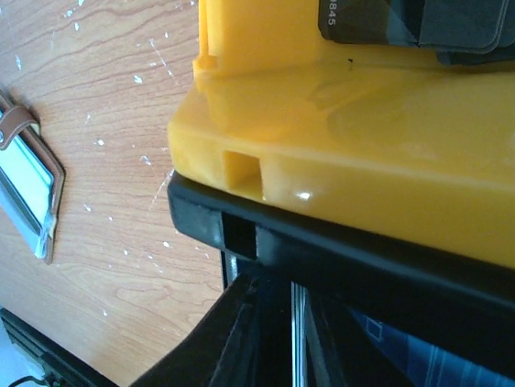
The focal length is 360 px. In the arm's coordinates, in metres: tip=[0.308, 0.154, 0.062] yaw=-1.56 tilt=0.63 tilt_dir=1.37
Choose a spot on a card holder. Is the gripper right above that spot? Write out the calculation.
Card holder: pixel (27, 171)
Spot straight below the gripper: (285, 287)
Gap right in the image ≈ -0.294 m
Gap up in the image ≈ -0.043 m (as if seen from straight overhead; perspective puts the point's pixel above the landing spot)
Image right, in the arm's axes = (cos(yaw), sin(yaw)) = (cos(-1.56), sin(-1.56)) = (0.011, -1.000)
Image up, in the arm's axes = (-sin(yaw), cos(yaw)) = (1.000, 0.011)
Move = gap right × image right + gap up × image up = -0.294 × (0.011, -1.000) + (-0.043) × (1.000, 0.011) = (-0.046, 0.294) m
New position = tip + move = (0.308, 0.154) + (-0.046, 0.294) = (0.262, 0.448) m
Distance to move = √((-0.046)² + 0.294²) = 0.298 m
Lined up (within 0.02 m)? 0.298 ≥ 0.02, so no
